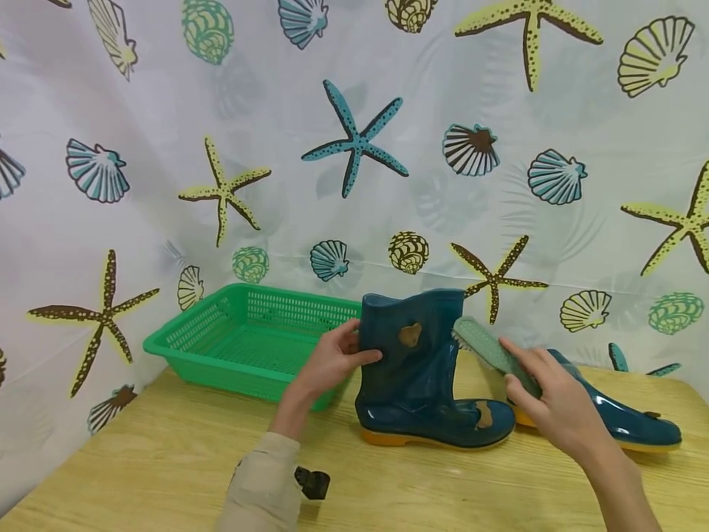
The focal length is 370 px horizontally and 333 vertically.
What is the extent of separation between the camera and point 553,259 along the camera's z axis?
0.66 metres

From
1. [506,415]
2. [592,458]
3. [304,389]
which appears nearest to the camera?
[592,458]

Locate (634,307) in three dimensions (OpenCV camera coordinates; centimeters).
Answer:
(52.6, 8.8, 65.9)

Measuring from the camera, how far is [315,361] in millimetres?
481

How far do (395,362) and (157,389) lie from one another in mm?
438

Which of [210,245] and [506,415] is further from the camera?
[210,245]

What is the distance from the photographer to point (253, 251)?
811 millimetres

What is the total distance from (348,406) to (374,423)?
8.9 cm

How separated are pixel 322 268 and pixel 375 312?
0.35m

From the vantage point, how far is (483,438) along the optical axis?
534 millimetres

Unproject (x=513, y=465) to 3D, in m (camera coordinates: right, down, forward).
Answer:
(0.228, 0.318, 0.517)

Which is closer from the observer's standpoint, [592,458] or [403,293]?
[592,458]

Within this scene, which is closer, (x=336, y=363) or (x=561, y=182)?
(x=336, y=363)

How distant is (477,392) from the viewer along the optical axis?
68.2 centimetres

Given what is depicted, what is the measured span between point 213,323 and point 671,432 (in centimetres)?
80.9

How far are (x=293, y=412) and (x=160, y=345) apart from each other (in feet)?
1.09

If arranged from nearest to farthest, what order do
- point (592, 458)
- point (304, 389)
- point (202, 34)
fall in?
point (592, 458) < point (304, 389) < point (202, 34)

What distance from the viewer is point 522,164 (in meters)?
0.60

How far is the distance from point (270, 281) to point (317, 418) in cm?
35.8

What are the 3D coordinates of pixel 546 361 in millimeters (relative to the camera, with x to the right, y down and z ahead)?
(212, 117, 394)

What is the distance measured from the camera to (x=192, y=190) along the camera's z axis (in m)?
0.67

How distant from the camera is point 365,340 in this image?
1.658 feet

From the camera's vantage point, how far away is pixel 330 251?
2.584 feet
